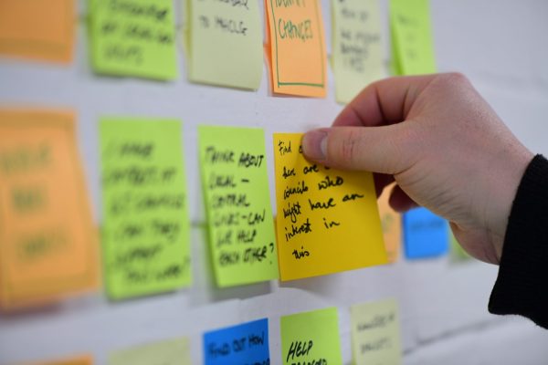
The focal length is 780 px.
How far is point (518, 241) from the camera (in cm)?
59.3
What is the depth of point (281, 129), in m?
0.593
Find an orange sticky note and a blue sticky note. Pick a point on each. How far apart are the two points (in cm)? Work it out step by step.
Orange sticky note: pixel (390, 225), depth ≈ 68.9 cm
Blue sticky note: pixel (425, 234), depth ≈ 72.6 cm
Difference across the image ≈ 3.9 cm
Depth difference = 72.6 - 68.9 = 3.7 cm
Total distance = √(difference across the image² + depth difference²) = √(3.9² + 3.7²) = 5.4 cm
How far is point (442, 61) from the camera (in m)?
0.756
